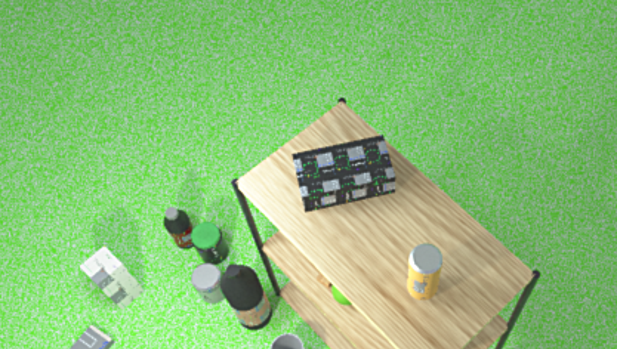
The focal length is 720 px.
The bottle at (246, 296) lies at a distance from the spot at (199, 280) of about 0.7 feet.
Looking at the spot at (231, 151) and the can at (207, 283), the camera sits closer to the can at (207, 283).
Along the camera's viewing axis, the jar at (209, 243) is 6.2 feet out.
Ranking the bottle at (246, 296) and the spot at (463, 195) by depth, the farther comes out as the spot at (463, 195).
Measured in 3D, the distance from the jar at (209, 243) to the can at (207, 283) is 0.3 feet.
Between the spot at (199, 280) and the spot at (475, 229), the object deeper in the scene is the spot at (199, 280).
In terms of distance to the camera, between the spot at (225, 244) and the spot at (406, 216) the larger belongs to the spot at (225, 244).
